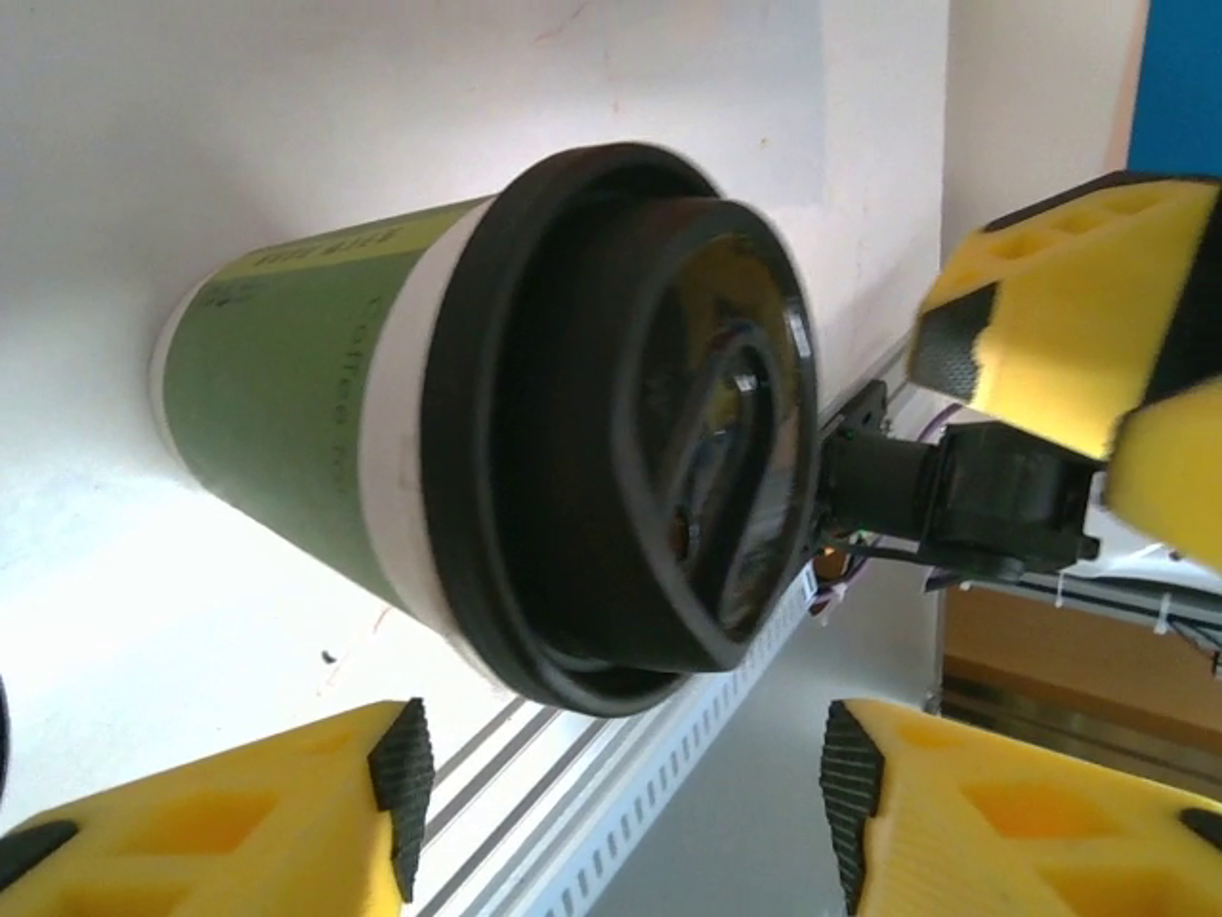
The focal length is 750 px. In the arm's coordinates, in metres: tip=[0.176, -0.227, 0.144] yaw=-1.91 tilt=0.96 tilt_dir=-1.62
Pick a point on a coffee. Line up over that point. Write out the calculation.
Coffee: at (575, 423)
Going straight down, the gripper lands at: (551, 707)
Offset right in the picture ≈ -0.001 m
Offset up in the picture ≈ 0.040 m
Picture right, in the arm's axes = (cos(yaw), sin(yaw)) = (cos(-1.91), sin(-1.91)) = (-0.333, -0.943)
Picture up, in the arm's axes = (-sin(yaw), cos(yaw)) = (0.943, -0.333)
Move = offset right × picture right + offset up × picture up = -0.001 × (-0.333, -0.943) + 0.040 × (0.943, -0.333) = (0.038, -0.012) m
Goal = tip + move = (0.176, -0.227) + (0.038, -0.012) = (0.214, -0.239) m
Distance to move = √(0.038² + (-0.012)²) = 0.040 m
Lined up before moving (within 0.02 m)? 0.040 ≥ 0.02, so no
